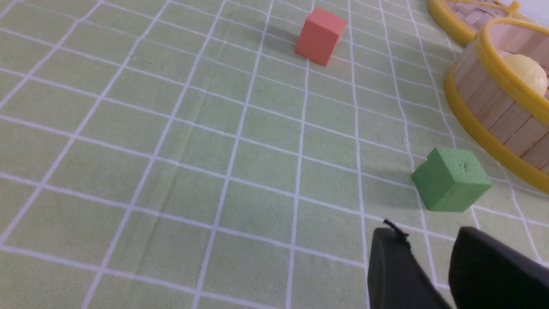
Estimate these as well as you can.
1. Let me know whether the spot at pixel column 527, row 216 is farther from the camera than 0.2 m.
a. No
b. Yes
b. Yes
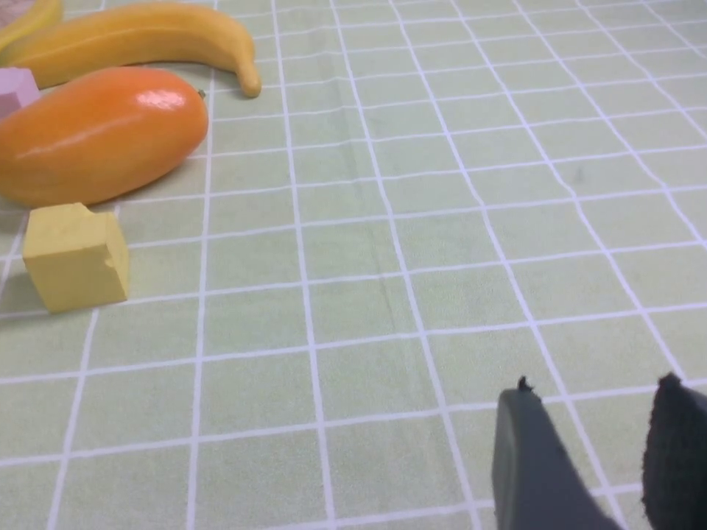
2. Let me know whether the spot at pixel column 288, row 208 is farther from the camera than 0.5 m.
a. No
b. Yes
a. No
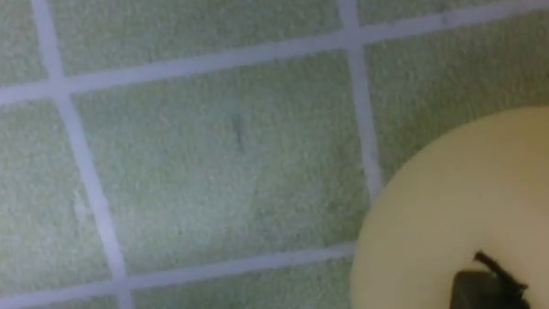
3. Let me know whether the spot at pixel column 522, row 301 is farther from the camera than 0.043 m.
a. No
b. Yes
b. Yes
